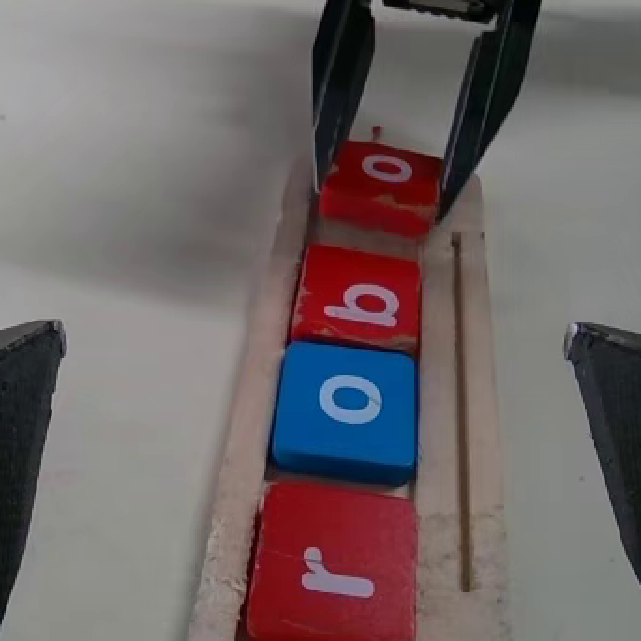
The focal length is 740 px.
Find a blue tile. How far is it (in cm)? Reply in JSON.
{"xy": [347, 400], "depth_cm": 16.7}
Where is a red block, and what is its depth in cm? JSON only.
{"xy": [334, 555], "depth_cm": 14.1}
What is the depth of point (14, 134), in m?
0.25
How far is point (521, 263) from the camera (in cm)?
21.1
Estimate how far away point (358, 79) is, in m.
0.22
